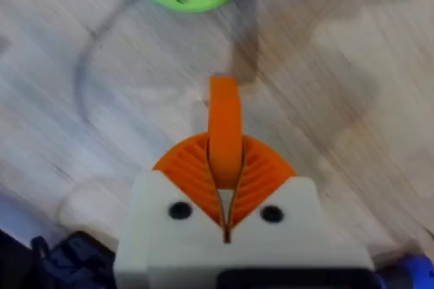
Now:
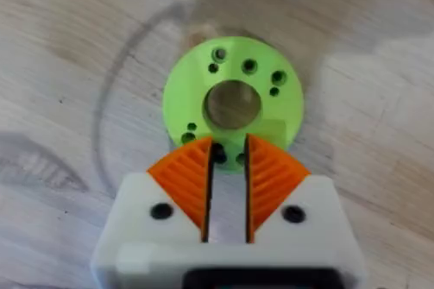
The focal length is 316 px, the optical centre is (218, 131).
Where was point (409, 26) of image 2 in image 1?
out of view
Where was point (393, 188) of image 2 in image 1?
[304, 89]
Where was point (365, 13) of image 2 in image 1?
out of view
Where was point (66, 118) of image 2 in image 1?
out of view
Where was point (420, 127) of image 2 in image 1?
[346, 40]
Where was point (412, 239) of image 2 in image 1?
[301, 141]
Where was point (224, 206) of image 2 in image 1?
[153, 47]
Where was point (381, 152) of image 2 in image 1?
[307, 51]
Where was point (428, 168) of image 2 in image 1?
[337, 82]
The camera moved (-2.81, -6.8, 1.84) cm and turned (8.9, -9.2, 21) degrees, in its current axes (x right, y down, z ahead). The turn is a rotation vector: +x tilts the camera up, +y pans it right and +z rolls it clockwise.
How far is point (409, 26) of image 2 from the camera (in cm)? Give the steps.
Same point in image 1: out of view, so can't triangulate
Estimated depth ≈ 19.8 cm
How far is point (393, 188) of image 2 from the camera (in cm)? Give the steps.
Same point in image 1: (304, 89)
Lens distortion: small
Without the rotation = (304, 89) rotated by (-8.9, 9.2, -21) degrees = (345, 98)
Parallax in y = 98 − 188 = -90 px
Pixels from centre = 98 − 131 = -33 px
Depth = (focal length × move down − pixels from centre × move ahead) ÷ parallax = (316 × (-6.8) − (-33) × 1.84) ÷ (-90) = (-2148.8 − (-60.72)) ÷ (-90) = -2088.08 ÷ (-90) = 23.2 cm
